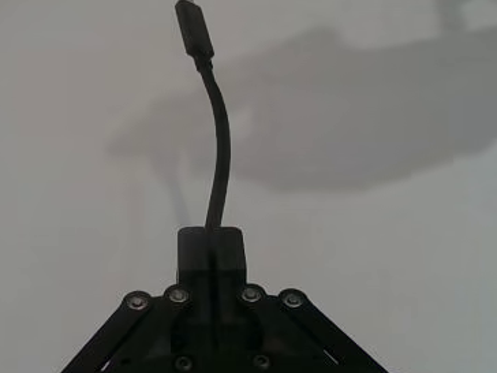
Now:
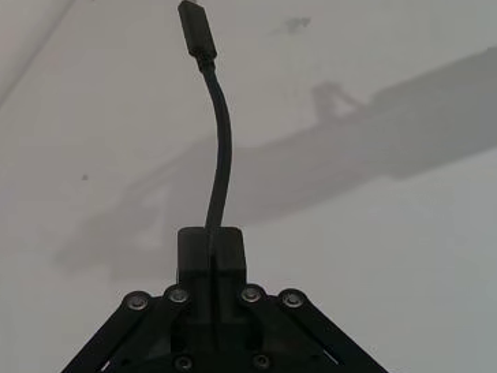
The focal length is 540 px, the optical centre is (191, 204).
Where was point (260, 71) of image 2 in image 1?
out of view
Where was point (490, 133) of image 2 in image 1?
out of view
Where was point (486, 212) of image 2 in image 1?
out of view
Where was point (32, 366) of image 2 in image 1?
[5, 281]
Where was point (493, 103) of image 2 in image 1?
out of view
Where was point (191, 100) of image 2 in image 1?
[215, 13]
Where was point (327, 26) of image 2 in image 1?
out of view
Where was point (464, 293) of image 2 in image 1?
out of view
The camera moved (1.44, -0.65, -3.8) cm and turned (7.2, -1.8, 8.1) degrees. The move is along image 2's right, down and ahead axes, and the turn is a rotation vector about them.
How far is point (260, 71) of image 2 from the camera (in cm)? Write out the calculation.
In image 1: out of view, so can't triangulate
Estimated depth ≈ 44.8 cm
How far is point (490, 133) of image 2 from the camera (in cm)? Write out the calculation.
In image 1: out of view, so can't triangulate
Estimated depth ≈ 32.0 cm
